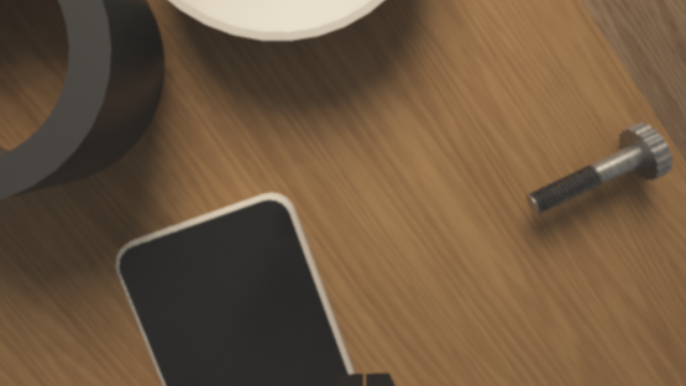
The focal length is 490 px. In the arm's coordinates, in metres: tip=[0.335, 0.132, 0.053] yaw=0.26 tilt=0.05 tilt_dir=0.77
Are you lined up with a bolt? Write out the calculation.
Bolt: pixel (634, 155)
Going straight down, the gripper lands at: (355, 276)
Offset right in the picture ≈ 0.115 m
Offset up in the picture ≈ 0.051 m
Picture right, in the arm's axes = (cos(yaw), sin(yaw)) = (cos(0.26), sin(0.26)) = (0.966, 0.257)
Picture up, in the arm's axes = (-sin(yaw), cos(yaw)) = (-0.257, 0.966)
Move = offset right · picture right + offset up · picture up = 0.115 · (0.966, 0.257) + 0.051 · (-0.257, 0.966) = (0.098, 0.079) m
Target = tip + move = (0.335, 0.132) + (0.098, 0.079) = (0.433, 0.211) m
Distance to move = √(0.098² + 0.079²) = 0.126 m
Lined up (within 0.02 m)? 0.126 ≥ 0.02, so no
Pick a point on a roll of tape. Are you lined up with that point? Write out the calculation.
Roll of tape: pixel (99, 58)
Going straight down, the gripper lands at: (355, 276)
Offset right in the picture ≈ -0.081 m
Offset up in the picture ≈ 0.089 m
Picture right, in the arm's axes = (cos(yaw), sin(yaw)) = (cos(0.26), sin(0.26)) = (0.966, 0.257)
Picture up, in the arm's axes = (-sin(yaw), cos(yaw)) = (-0.257, 0.966)
Move = offset right · picture right + offset up · picture up = -0.081 · (0.966, 0.257) + 0.089 · (-0.257, 0.966) = (-0.101, 0.065) m
Target = tip + move = (0.335, 0.132) + (-0.101, 0.065) = (0.234, 0.197) m
Distance to move = √((-0.101)² + 0.065²) = 0.120 m
Lined up (within 0.02 m)? 0.120 ≥ 0.02, so no
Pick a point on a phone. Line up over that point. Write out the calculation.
Phone: pixel (237, 324)
Going straight down, the gripper lands at: (355, 276)
Offset right in the picture ≈ -0.050 m
Offset up in the picture ≈ -0.017 m
Picture right, in the arm's axes = (cos(yaw), sin(yaw)) = (cos(0.26), sin(0.26)) = (0.966, 0.257)
Picture up, in the arm's axes = (-sin(yaw), cos(yaw)) = (-0.257, 0.966)
Move = offset right · picture right + offset up · picture up = -0.050 · (0.966, 0.257) + (-0.017) · (-0.257, 0.966) = (-0.044, -0.029) m
Target = tip + move = (0.335, 0.132) + (-0.044, -0.029) = (0.291, 0.103) m
Distance to move = √((-0.044)² + (-0.029)²) = 0.053 m
Lined up to begin with (within 0.02 m)? 0.053 ≥ 0.02, so no
